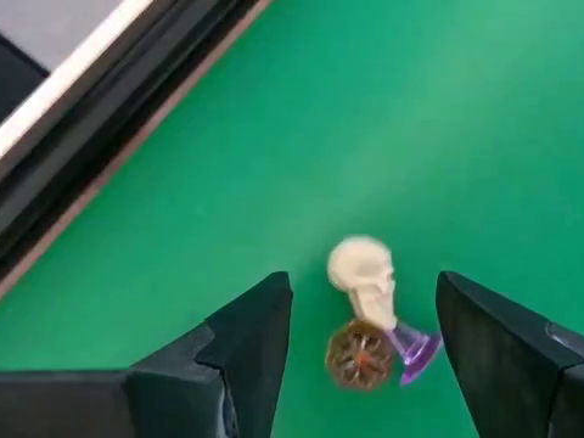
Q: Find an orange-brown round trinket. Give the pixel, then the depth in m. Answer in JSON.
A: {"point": [359, 357], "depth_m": 0.131}
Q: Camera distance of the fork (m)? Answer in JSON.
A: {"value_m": null}
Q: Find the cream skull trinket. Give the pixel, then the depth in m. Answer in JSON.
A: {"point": [360, 270], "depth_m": 0.129}
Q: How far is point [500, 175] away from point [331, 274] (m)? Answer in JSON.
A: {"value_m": 0.076}
